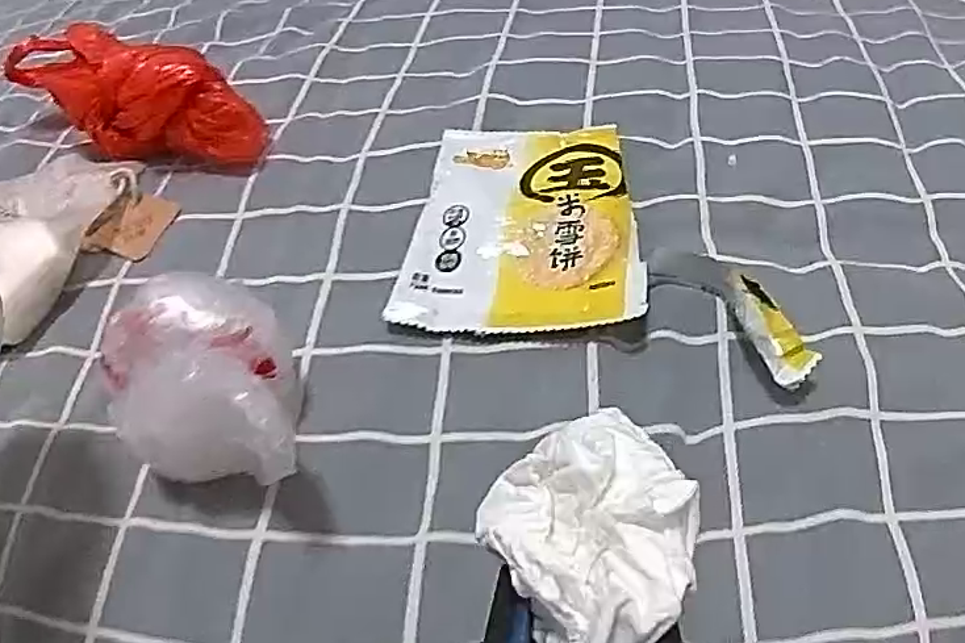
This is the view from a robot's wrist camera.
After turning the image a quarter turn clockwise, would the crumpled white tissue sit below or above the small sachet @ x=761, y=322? above
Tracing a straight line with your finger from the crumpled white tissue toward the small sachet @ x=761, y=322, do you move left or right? right
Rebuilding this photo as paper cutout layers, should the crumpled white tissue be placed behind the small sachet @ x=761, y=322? no
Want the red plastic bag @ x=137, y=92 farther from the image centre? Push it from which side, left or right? right
